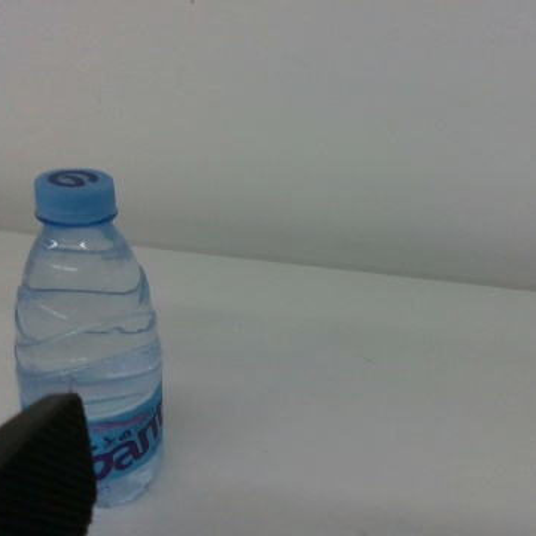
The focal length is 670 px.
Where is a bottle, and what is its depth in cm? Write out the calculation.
Location: (85, 314)
Edge pixels: (17, 338), (158, 338)
Apparent size = 158 - 17 = 141 px
Actual size ≈ 6.1 cm
Depth = focal length · actual size / apparent size = 670 · 6.1 / 141 = 29.0 cm
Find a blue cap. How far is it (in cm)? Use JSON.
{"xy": [75, 200], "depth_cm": 26.9}
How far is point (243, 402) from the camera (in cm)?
41.5
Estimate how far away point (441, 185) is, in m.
0.61
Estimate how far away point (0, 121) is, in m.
0.62
